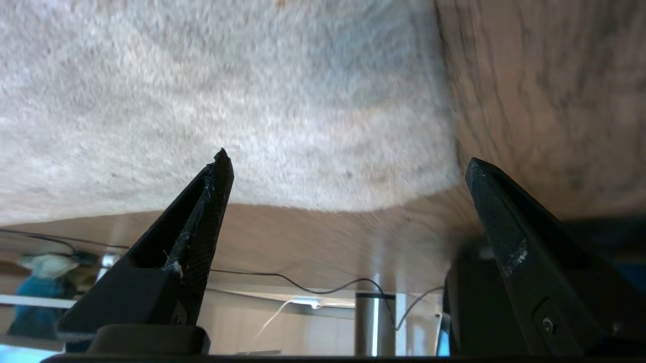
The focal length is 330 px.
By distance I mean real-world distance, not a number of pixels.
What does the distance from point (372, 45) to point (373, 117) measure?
0.064m

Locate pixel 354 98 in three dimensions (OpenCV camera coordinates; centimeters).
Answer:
(1.9, -5.6, 20.8)

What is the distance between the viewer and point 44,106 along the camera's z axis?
0.243 m

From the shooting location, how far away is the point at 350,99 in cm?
20.9

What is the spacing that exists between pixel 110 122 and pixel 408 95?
0.750ft

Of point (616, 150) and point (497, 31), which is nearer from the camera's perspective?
point (497, 31)

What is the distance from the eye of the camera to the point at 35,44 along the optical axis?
0.184 metres

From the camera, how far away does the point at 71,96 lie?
0.748 feet

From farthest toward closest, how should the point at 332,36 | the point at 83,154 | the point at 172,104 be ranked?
the point at 83,154, the point at 172,104, the point at 332,36

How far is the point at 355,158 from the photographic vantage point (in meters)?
0.283

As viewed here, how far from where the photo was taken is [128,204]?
18.53 inches

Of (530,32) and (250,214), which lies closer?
(530,32)

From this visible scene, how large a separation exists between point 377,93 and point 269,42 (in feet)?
0.236

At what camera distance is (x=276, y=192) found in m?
0.371

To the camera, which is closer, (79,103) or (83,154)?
(79,103)

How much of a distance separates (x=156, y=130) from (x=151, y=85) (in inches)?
2.39

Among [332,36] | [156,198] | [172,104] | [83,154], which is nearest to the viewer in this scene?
[332,36]

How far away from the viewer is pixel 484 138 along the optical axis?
255 millimetres

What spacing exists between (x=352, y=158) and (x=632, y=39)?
18.5cm

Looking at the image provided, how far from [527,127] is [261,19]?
204 mm

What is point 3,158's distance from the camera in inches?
13.56

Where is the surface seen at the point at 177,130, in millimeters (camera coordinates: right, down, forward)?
(-117, -45, 260)

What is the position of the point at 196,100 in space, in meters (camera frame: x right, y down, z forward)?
(-0.087, -0.059, 0.222)
